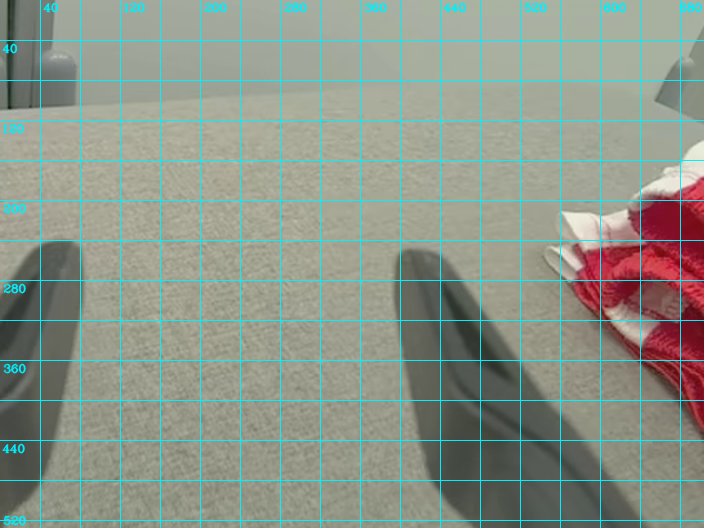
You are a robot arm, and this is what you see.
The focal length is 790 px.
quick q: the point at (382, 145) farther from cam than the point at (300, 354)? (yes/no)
Yes
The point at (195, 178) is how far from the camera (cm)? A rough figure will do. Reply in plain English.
Measured from the camera, the point at (195, 178) is 36 cm away.
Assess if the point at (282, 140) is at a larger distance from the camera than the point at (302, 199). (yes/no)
Yes
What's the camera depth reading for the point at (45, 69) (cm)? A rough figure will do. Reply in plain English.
From the viewpoint of this photo, the point at (45, 69) is 73 cm away.
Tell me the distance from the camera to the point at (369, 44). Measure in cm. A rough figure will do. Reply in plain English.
The point at (369, 44) appears at a camera distance of 93 cm.
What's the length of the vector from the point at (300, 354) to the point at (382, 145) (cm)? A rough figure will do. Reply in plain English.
The point at (300, 354) and the point at (382, 145) are 19 cm apart.
